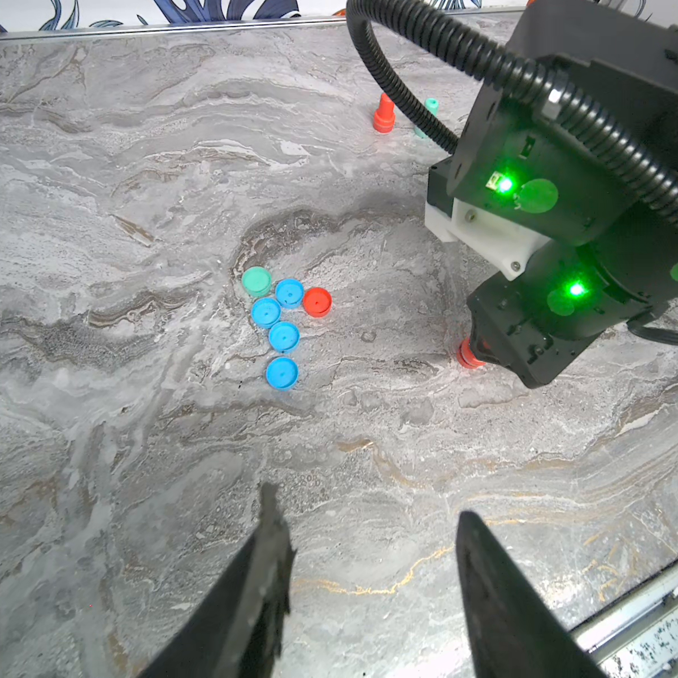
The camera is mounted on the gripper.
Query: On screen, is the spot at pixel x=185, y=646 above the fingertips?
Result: No
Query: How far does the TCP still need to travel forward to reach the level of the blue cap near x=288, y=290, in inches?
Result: 10.3 in
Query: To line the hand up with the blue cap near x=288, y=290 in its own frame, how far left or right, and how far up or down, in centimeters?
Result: Left by 7.8 cm / down by 4.8 cm
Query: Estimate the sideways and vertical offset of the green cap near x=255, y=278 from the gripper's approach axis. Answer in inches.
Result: Left by 4.3 in / down by 1.6 in
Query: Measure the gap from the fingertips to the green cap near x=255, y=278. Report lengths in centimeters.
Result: 29.3 cm
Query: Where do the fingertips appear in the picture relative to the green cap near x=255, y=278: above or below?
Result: Below
